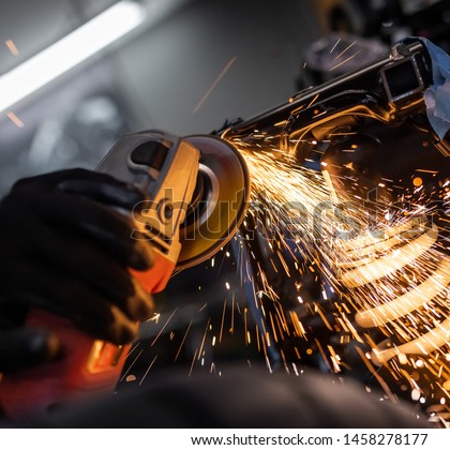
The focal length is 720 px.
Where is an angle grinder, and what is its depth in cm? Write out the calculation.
Position in the image: (174, 235)
Edges: (21, 417), (219, 138)
Span in the image = √((219 − 21)² + (417 − 138)²) = 342 px
Real span ≈ 29.3 cm
Distance = focal length × real span ÷ span in the image = 720 × 29.3 ÷ 342 = 61.7 cm
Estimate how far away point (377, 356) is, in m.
0.872
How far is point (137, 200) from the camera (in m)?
0.589
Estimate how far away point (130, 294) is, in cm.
58.9
